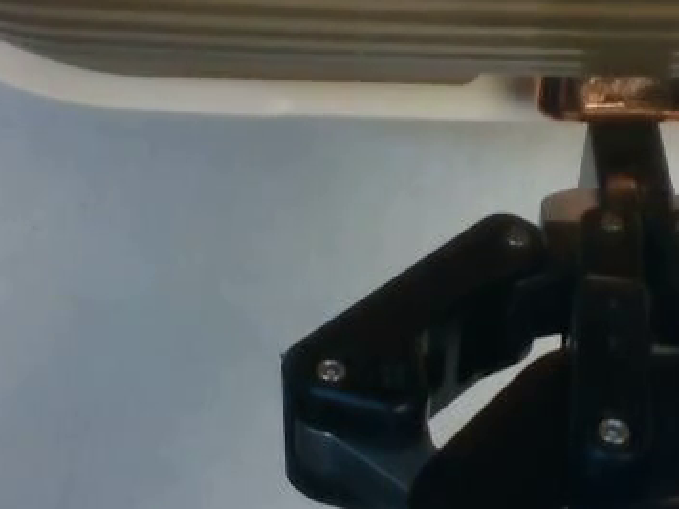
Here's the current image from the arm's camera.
**Question:** How far into the scene is point (209,144), counting from the camera?
**Answer:** 16.2 inches

**Question:** What's the camera depth reading for point (431,236)?
**Answer:** 16.4 inches

**Question:** How far is point (69,238) from where the picture was taken?
**Answer:** 16.8 inches

**Question:** Estimate how far from the lens point (155,167) is.
**Answer:** 16.4 inches

**Question:** Let me know the depth of point (111,331).
**Answer:** 17.3 inches

**Question:** If I'm looking through this camera, how far away is point (458,138)?
**Answer:** 15.9 inches

**Question:** Depth estimate for point (16,240), please.
**Answer:** 16.9 inches

